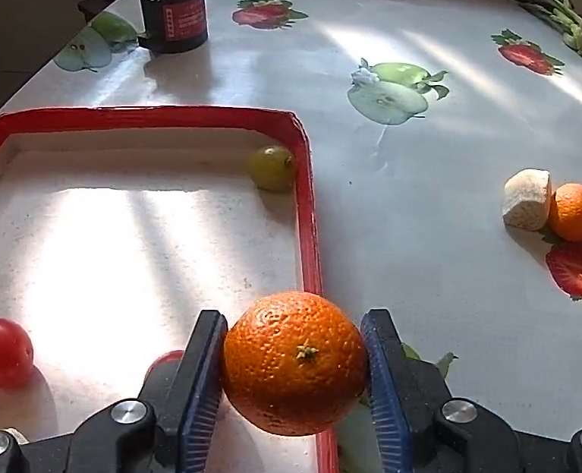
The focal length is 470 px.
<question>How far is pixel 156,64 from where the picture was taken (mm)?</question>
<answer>370mm</answer>
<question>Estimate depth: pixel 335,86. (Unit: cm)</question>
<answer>34.8cm</answer>
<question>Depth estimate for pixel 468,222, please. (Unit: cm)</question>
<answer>26.2cm</answer>
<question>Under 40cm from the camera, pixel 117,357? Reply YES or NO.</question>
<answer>YES</answer>
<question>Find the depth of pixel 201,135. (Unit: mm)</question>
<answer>281mm</answer>
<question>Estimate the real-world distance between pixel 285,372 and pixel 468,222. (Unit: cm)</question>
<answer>19.7cm</answer>
